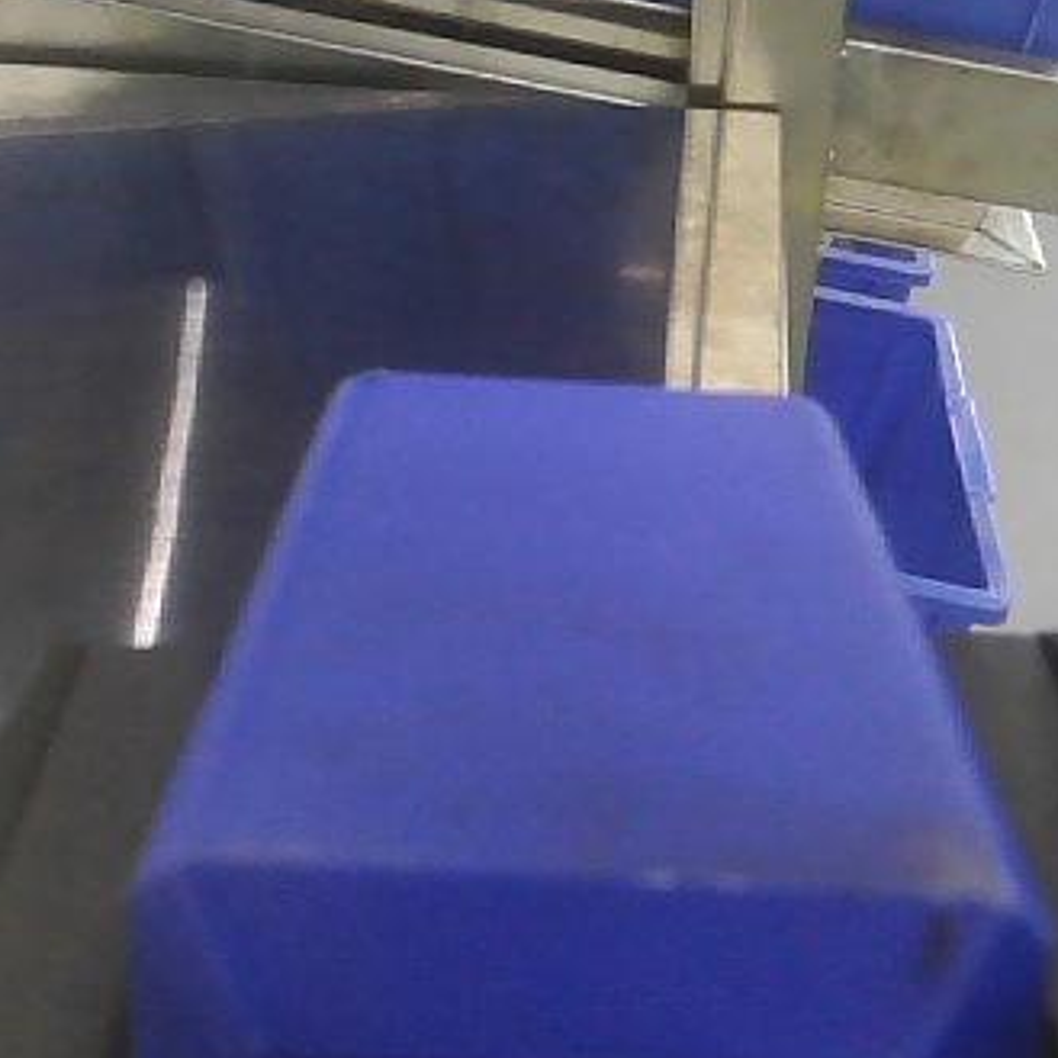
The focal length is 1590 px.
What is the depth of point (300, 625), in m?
0.09
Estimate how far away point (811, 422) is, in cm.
11.5
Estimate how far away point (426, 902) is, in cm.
6.7
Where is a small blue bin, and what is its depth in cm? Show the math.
Pixel: (580, 818)
Endpoints: (184, 755), (972, 755)
Size in the image = 972 − 184 = 788 px
Physical size ≈ 3.9 cm
Depth = focal length × physical size ÷ size in the image = 1590 × 3.9 ÷ 788 = 7.9 cm
